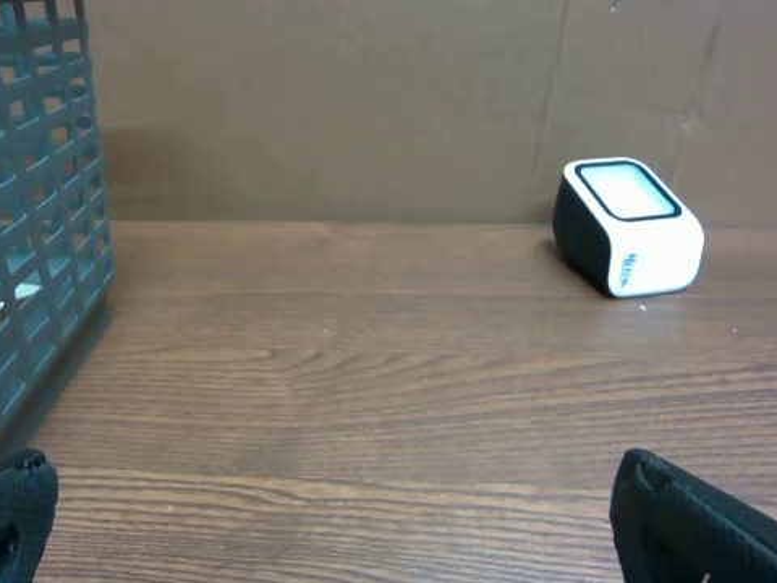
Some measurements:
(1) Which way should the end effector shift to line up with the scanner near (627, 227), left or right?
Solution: right
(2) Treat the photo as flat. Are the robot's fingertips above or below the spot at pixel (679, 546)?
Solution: above
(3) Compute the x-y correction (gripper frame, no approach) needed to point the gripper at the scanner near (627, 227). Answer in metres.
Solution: right by 0.254, down by 0.072
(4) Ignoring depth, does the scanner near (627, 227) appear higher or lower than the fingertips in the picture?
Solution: higher
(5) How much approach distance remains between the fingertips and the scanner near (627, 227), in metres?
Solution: 0.351
